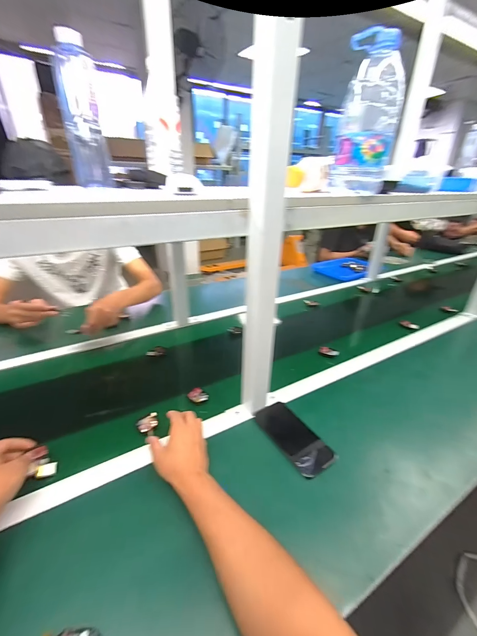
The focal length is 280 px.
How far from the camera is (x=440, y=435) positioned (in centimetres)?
53.3

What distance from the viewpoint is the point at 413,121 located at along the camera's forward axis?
1.045m

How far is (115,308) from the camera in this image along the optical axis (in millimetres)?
852

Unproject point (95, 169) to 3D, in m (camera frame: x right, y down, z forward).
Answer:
(-0.268, -0.278, 0.520)

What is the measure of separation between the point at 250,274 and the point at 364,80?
391 millimetres

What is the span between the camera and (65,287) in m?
1.048

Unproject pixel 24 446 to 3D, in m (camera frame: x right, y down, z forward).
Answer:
(-0.346, 0.208, 0.451)

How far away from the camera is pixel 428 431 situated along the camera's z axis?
0.547m

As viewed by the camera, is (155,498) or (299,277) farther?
(299,277)

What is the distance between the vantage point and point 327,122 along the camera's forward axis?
52.2 cm

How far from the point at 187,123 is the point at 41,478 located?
264.7cm

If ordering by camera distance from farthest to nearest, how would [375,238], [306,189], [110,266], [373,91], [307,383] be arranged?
1. [375,238]
2. [110,266]
3. [307,383]
4. [306,189]
5. [373,91]

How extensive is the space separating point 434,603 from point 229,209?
1.182 meters

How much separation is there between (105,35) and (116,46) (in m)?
0.083

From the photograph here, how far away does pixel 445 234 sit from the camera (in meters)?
1.977

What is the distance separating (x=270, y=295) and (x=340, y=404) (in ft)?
1.068

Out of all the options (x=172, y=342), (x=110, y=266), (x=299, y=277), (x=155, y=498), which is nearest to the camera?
(x=155, y=498)

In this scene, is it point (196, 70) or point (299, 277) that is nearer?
point (299, 277)

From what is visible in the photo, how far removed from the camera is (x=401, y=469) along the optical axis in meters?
0.484

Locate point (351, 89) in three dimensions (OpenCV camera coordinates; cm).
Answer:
(19.8, -40.1, 48.8)

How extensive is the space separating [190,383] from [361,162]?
0.778 m

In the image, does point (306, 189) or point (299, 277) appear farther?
point (299, 277)

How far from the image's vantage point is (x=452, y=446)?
504 mm
